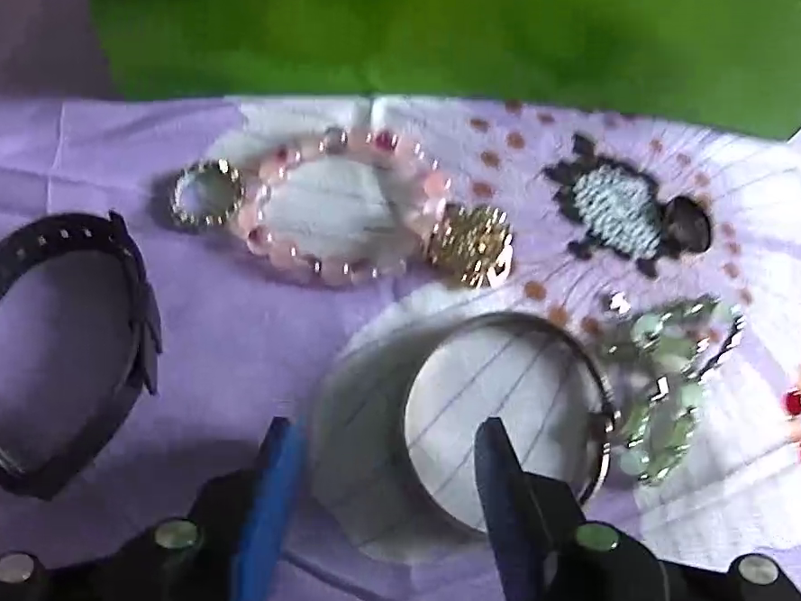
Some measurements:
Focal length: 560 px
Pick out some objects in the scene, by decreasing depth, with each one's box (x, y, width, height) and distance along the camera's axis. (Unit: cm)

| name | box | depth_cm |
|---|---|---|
| silver bangle | [169, 159, 76, 73] | 15.3 |
| pink bead bracelet | [229, 128, 283, 159] | 14.4 |
| silver bangle | [398, 312, 223, 221] | 14.1 |

